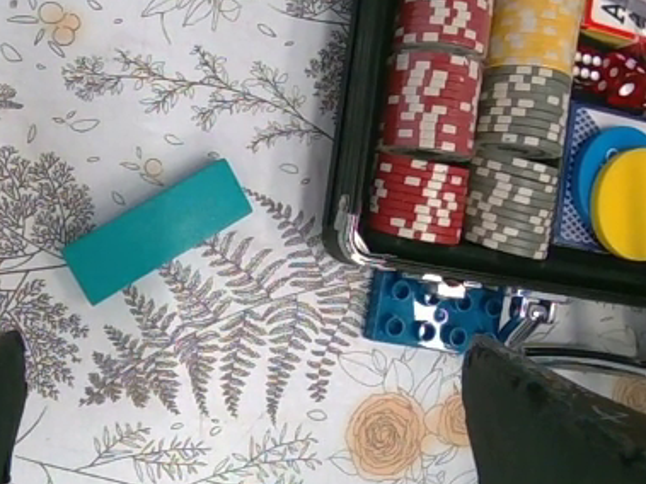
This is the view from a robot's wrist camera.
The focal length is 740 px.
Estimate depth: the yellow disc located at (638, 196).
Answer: About 32.2cm.
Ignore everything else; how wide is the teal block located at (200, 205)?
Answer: About 2.4cm.
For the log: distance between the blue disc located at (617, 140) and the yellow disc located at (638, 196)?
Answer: About 2.6cm.
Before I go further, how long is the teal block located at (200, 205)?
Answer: About 7.5cm.
